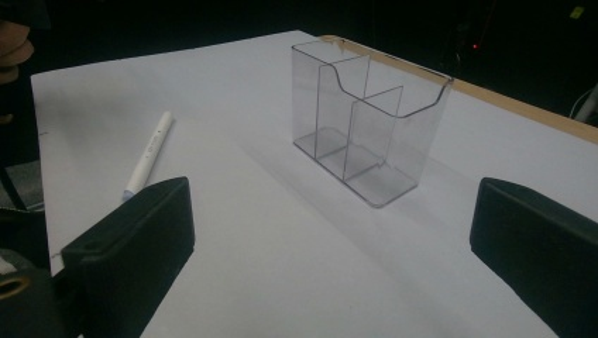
I'm about to grab the organiser at (368, 127). How wide is it? Use metres. Number only. 0.131
